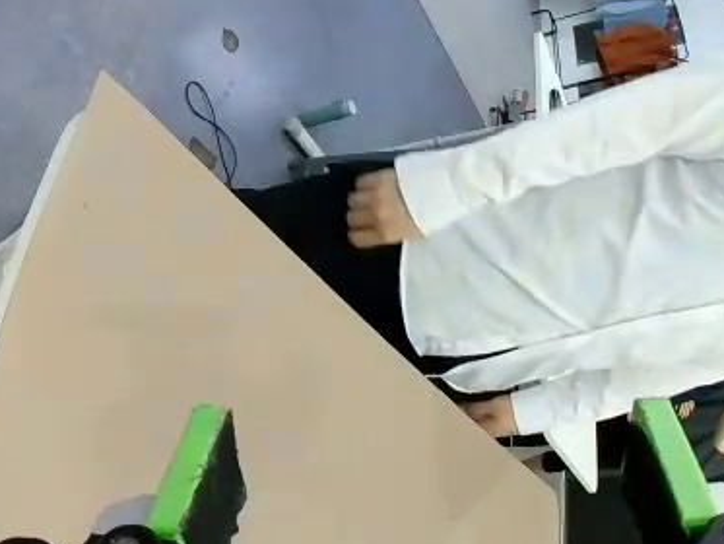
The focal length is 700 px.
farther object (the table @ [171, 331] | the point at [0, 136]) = the point at [0, 136]
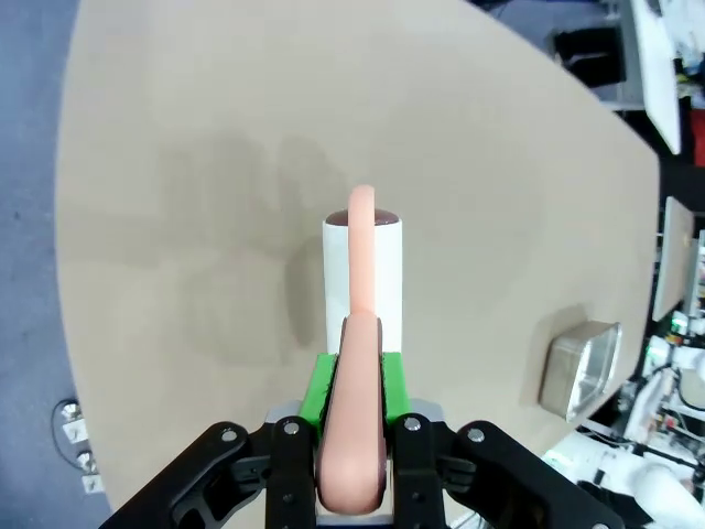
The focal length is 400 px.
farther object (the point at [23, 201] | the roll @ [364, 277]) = the point at [23, 201]
